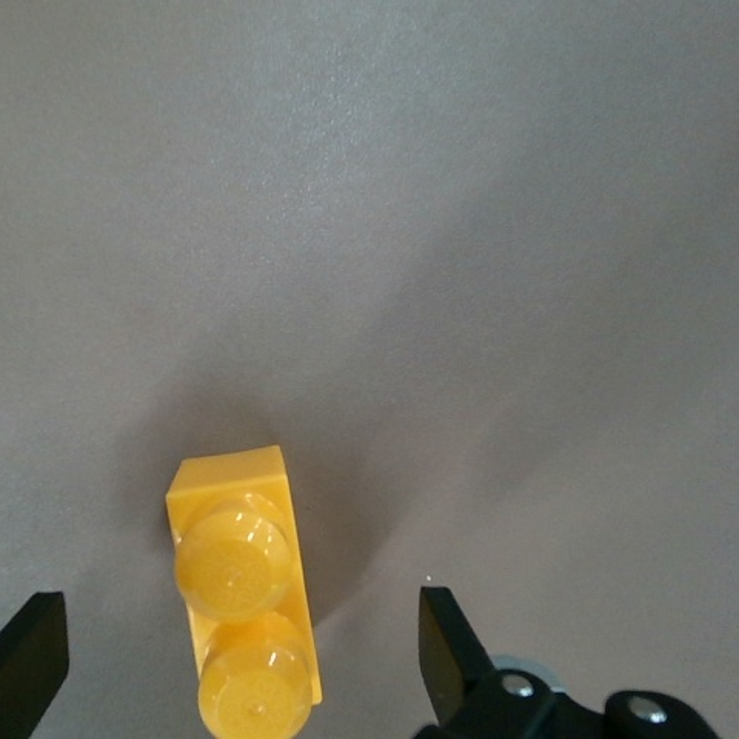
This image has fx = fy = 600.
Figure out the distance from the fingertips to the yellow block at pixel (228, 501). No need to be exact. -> 3 cm.
